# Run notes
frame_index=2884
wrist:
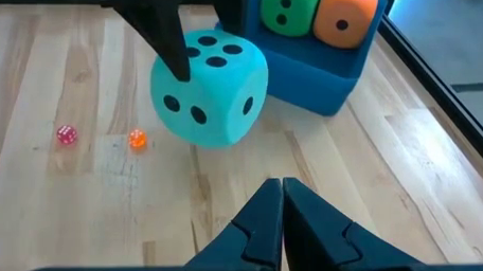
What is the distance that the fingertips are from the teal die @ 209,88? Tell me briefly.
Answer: About 6.9 inches straight-line.
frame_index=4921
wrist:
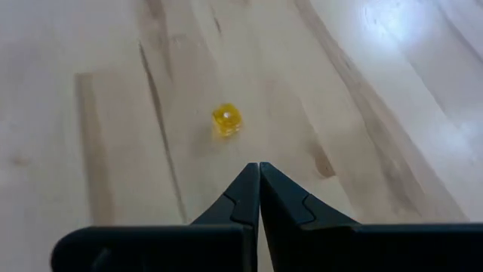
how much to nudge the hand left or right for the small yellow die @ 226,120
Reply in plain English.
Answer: 0.7 inches left to line up with the small yellow die @ 226,120.
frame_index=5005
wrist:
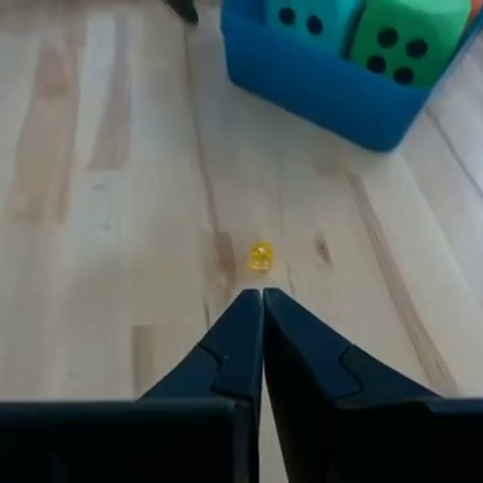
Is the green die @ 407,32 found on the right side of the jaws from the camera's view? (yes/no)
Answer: Yes
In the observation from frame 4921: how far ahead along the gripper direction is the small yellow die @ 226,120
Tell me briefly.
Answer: About 1.3 inches.
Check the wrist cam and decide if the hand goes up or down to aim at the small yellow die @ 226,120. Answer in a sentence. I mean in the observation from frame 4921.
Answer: The answer is up.
